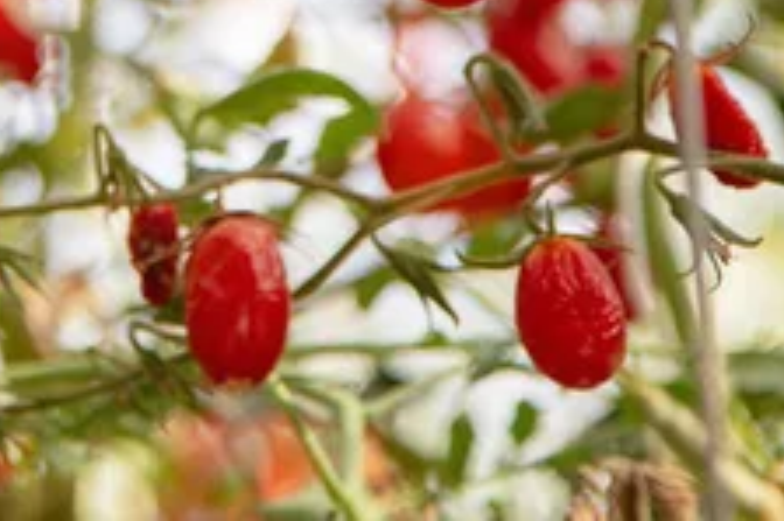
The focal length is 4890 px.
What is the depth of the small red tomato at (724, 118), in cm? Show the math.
Edge pixels: (671, 66), (759, 185)
Actual size ≈ 2.9 cm
Size in the image = √((759 - 671)² + (185 - 66)²) = 148 px
Distance = focal length · actual size / size in the image = 4890 · 2.9 / 148 = 95.8 cm
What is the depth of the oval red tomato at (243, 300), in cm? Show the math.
Edge pixels: (237, 212), (237, 387)
Actual size ≈ 3.4 cm
Size in the image = 387 - 212 = 175 px
Distance = focal length · actual size / size in the image = 4890 · 3.4 / 175 = 95.0 cm
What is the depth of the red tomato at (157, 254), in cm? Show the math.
Edge pixels: (156, 201), (156, 308)
Actual size ≈ 2.2 cm
Size in the image = 308 - 201 = 107 px
Distance = focal length · actual size / size in the image = 4890 · 2.2 / 107 = 100.5 cm
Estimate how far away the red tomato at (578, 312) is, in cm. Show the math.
Edge pixels: (572, 236), (574, 390)
Actual size ≈ 3.0 cm
Size in the image = √((574 - 572)² + (390 - 236)²) = 154 px
Distance = focal length · actual size / size in the image = 4890 · 3.0 / 154 = 95.3 cm
